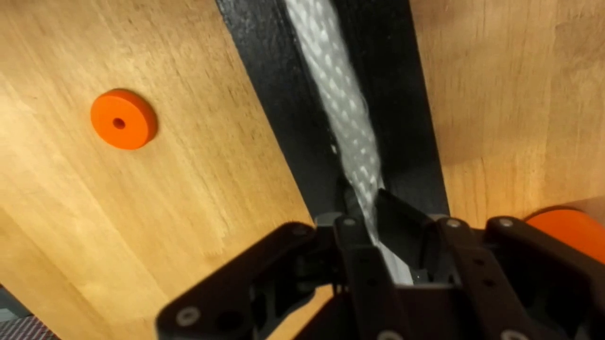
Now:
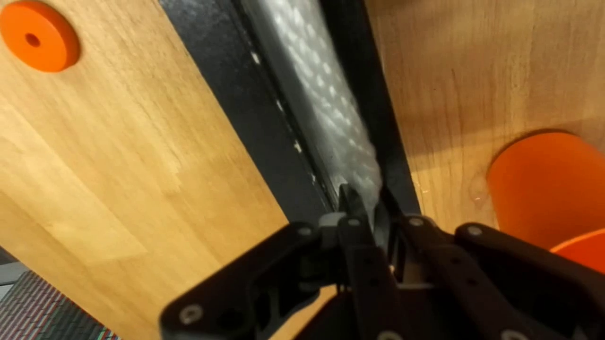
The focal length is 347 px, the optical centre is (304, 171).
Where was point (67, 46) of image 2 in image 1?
[148, 126]
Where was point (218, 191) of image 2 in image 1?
hidden
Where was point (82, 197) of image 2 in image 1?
[123, 258]
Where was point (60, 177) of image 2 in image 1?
[106, 239]
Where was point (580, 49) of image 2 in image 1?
[585, 145]
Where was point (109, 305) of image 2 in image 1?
out of view
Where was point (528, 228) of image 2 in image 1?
hidden
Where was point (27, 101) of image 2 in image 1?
[93, 171]
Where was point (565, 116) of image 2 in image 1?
[573, 196]
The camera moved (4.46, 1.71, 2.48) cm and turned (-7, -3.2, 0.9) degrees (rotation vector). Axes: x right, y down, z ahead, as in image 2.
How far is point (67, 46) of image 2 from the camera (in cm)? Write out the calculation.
Same point in image 1: (148, 126)
Lens distortion: small
Without the rotation = (148, 126) rotated by (7, 3.2, -0.9) degrees = (166, 86)
Disparity in x = 166 - 67 = 99 px
Pixels from centre = 166 - 304 = -138 px
Depth = (focal length × move right - pixels from centre × move ahead) / disparity = (347 × 4.46 - (-138) × 2.48) / 99 = (1547.62 - (-342.24)) / 99 = 1889.86 / 99 = 19.1 cm
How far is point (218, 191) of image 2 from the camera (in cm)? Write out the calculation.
Same point in image 1: hidden, so can't triangulate
Depth by eye ≈ 25.9 cm
